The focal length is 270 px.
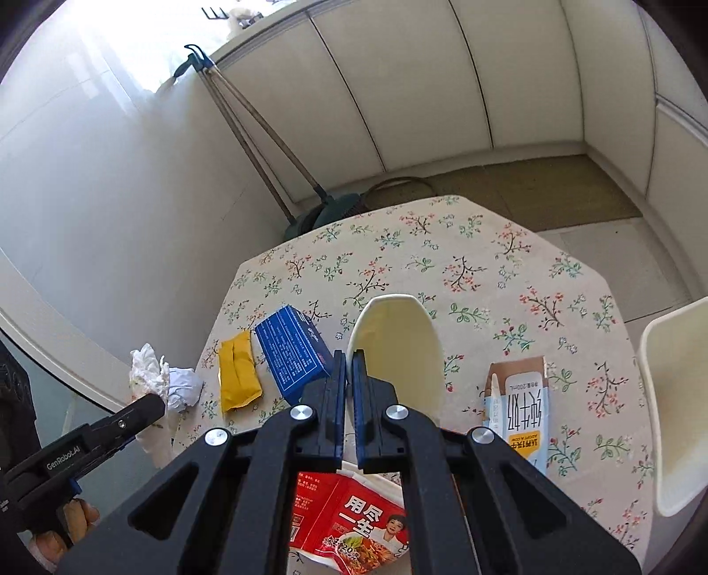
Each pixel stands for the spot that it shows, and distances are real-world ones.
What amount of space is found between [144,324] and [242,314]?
0.246 m

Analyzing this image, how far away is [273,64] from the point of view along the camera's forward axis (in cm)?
60.4

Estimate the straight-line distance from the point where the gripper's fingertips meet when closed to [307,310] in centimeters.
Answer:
24.7

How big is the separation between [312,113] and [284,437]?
3.047 ft

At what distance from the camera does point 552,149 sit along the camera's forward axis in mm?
692

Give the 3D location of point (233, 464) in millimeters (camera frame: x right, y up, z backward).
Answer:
(-32, -48, -60)

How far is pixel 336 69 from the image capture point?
61.8 centimetres

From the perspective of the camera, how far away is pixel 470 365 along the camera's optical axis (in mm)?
242

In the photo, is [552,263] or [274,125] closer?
[552,263]

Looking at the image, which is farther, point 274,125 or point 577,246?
point 274,125

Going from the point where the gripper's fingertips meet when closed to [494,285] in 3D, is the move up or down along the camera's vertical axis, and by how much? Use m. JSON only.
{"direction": "up", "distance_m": 0.044}

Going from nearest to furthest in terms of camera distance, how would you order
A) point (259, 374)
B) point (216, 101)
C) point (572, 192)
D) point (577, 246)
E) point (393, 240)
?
point (259, 374)
point (393, 240)
point (577, 246)
point (216, 101)
point (572, 192)

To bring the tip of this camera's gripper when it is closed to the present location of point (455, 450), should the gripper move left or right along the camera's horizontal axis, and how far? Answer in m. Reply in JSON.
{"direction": "right", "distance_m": 0.029}

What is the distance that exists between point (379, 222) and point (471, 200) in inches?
20.52

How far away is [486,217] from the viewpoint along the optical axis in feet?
1.145

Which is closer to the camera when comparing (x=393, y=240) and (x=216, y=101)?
(x=393, y=240)

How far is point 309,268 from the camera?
41.6cm

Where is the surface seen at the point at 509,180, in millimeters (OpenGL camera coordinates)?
(543, 380, -748)

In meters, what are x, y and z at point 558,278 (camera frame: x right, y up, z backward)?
(0.245, 0.017, -0.250)

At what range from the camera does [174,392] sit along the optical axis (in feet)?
1.045

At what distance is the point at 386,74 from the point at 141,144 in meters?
0.703

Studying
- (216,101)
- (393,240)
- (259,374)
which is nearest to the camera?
(259,374)

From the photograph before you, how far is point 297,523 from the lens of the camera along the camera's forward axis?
0.513 ft

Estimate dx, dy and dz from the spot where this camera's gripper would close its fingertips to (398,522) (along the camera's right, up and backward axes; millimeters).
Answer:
(37, -139, -22)

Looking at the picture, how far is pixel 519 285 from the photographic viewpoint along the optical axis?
0.267 metres

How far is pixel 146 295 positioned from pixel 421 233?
0.549 meters

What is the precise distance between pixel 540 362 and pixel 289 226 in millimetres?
886
